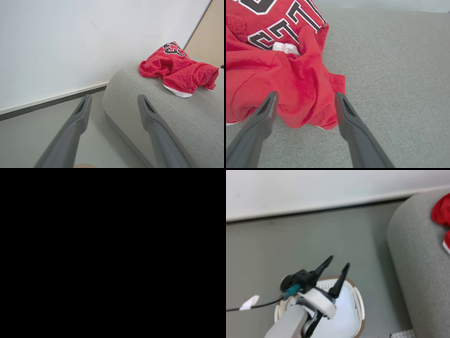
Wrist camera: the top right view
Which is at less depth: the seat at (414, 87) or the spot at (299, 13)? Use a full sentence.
When the seat at (414, 87) and the spot at (299, 13) are compared by distance to the camera, the closer is the spot at (299, 13).
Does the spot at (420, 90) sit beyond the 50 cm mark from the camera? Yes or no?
no
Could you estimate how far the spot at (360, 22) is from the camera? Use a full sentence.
In camera coordinates, the spot at (360, 22) has a depth of 34.1 cm.
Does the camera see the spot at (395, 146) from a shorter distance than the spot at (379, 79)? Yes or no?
yes
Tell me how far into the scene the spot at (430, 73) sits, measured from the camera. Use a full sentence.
The scene depth at the spot at (430, 73) is 34.4 cm.
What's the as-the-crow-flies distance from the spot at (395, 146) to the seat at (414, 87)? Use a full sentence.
The segment joining the spot at (395, 146) and the seat at (414, 87) has a length of 12.7 cm.
